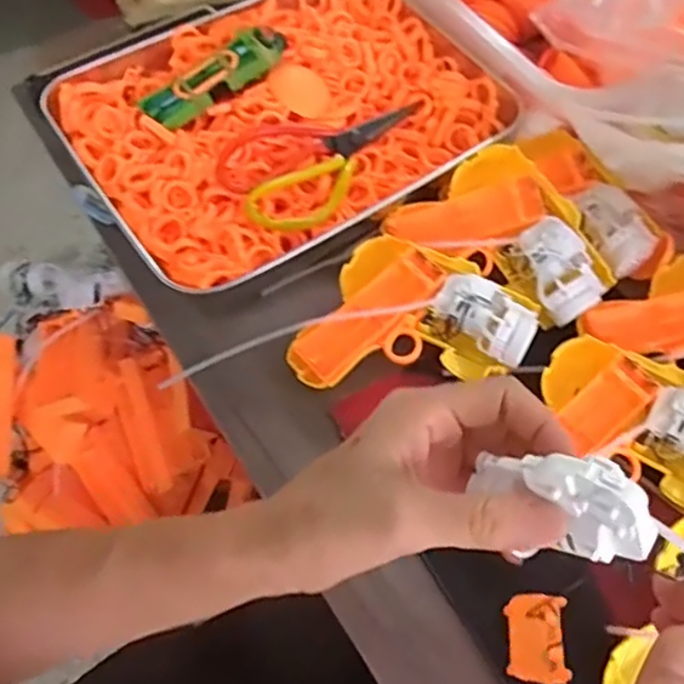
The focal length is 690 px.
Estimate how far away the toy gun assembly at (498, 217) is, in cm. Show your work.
Edges: (401, 207), (589, 310)
Real span ≈ 14.9 cm
Apparent span = √((589 − 401)² + (310 − 207)²) = 214 px
Depth = focal length × real span / apparent span = 690 × 14.9 / 214 = 48.0 cm
